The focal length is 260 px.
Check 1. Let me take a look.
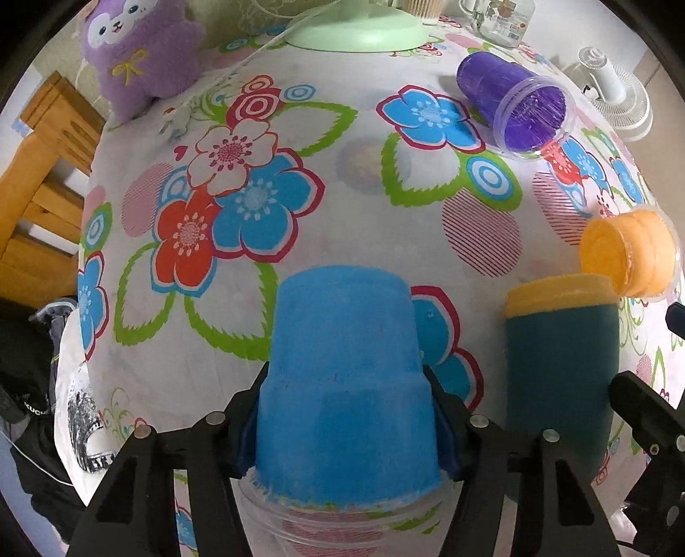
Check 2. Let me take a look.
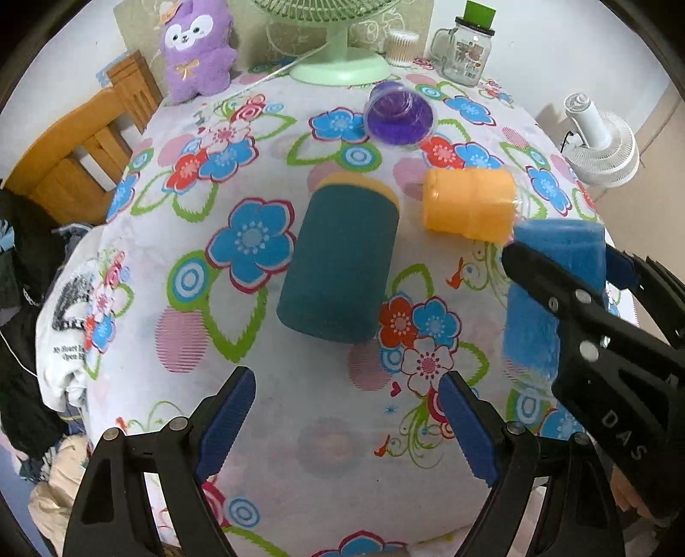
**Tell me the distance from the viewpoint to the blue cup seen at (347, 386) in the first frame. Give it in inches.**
2.8

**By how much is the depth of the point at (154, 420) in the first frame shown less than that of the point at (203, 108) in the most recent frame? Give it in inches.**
5.9

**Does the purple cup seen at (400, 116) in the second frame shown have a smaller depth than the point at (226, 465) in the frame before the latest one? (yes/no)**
No

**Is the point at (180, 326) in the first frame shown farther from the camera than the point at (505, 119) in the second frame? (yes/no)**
No

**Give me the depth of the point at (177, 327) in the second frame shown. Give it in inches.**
7.5

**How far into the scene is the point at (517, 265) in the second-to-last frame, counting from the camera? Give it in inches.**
5.3

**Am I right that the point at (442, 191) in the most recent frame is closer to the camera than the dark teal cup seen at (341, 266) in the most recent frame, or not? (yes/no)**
No

